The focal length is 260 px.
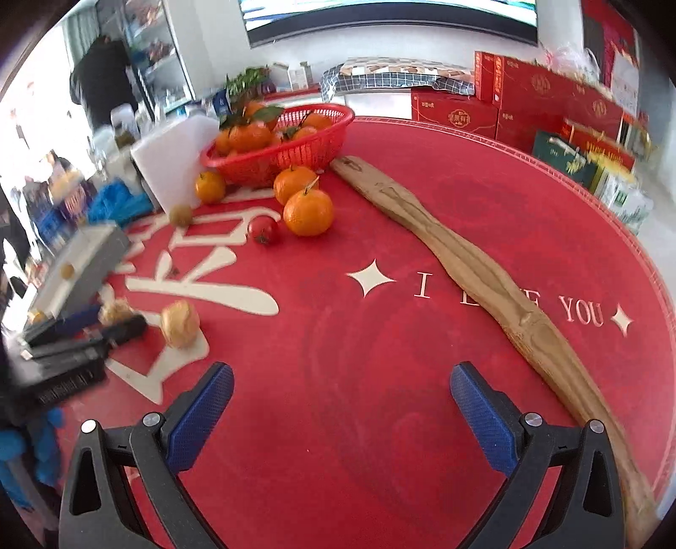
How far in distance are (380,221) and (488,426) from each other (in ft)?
0.50

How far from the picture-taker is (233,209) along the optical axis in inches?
8.99

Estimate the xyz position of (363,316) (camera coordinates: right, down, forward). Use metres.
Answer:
(0.012, 0.015, 0.140)

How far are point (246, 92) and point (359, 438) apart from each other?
2.02m

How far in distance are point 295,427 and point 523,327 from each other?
12.4 centimetres

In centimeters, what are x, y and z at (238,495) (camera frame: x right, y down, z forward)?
(-4.8, 9.8, 8.8)

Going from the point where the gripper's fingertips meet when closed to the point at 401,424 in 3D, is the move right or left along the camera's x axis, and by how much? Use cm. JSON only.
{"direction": "right", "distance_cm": 2.6}

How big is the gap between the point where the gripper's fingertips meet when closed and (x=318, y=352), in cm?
1.3

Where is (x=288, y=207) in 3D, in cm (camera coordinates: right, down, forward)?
(-3.5, -5.4, 16.7)

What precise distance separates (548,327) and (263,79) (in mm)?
2004

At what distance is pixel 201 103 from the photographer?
1.15 m

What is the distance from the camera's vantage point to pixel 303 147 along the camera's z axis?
0.20 m

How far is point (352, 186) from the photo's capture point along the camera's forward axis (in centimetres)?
21.3

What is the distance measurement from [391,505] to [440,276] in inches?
4.93

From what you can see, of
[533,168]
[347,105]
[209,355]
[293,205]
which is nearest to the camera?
[209,355]

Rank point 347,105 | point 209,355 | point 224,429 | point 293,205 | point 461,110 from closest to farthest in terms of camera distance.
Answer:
point 224,429 → point 209,355 → point 293,205 → point 461,110 → point 347,105

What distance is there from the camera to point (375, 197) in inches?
7.51

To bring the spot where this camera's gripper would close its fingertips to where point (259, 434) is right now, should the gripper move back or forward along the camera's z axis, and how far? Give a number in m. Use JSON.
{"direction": "back", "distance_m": 0.022}

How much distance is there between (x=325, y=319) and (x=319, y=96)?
62.73 inches

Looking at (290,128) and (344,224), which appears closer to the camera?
(344,224)

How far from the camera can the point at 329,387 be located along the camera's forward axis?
11.8 centimetres

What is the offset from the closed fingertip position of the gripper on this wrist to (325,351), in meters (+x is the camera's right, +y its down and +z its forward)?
(-0.009, -0.004, 0.001)

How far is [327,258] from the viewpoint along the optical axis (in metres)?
0.17

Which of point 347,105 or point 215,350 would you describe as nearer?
point 215,350

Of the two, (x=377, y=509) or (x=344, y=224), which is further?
(x=344, y=224)

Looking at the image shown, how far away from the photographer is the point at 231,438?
107 mm

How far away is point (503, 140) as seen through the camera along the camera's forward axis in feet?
3.04
